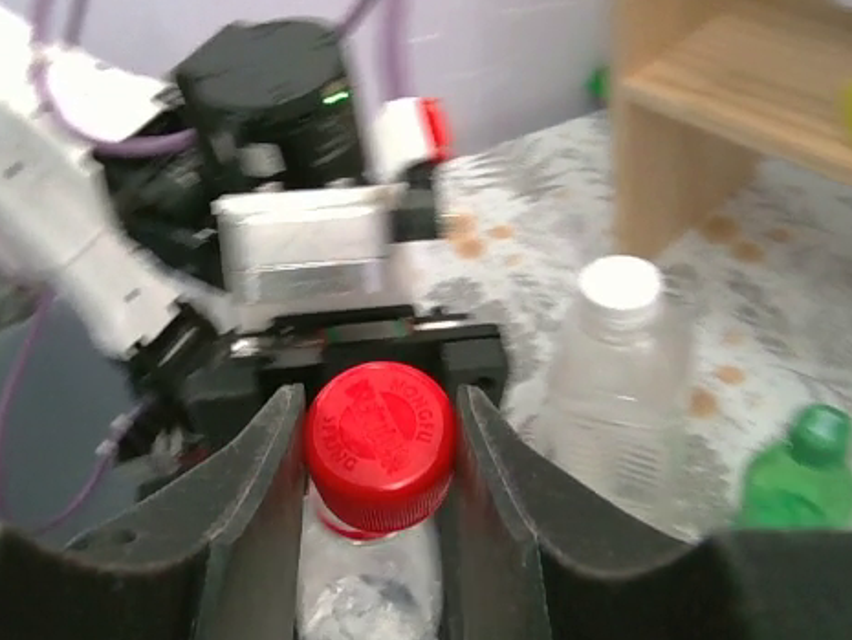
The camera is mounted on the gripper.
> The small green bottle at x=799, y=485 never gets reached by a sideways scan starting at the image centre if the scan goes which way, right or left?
left
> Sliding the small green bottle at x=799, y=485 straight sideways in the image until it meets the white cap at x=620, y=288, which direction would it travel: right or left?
left
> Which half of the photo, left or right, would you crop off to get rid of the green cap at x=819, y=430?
right
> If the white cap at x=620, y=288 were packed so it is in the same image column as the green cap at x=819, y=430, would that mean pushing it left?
no
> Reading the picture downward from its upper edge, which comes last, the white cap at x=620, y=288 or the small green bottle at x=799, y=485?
the small green bottle
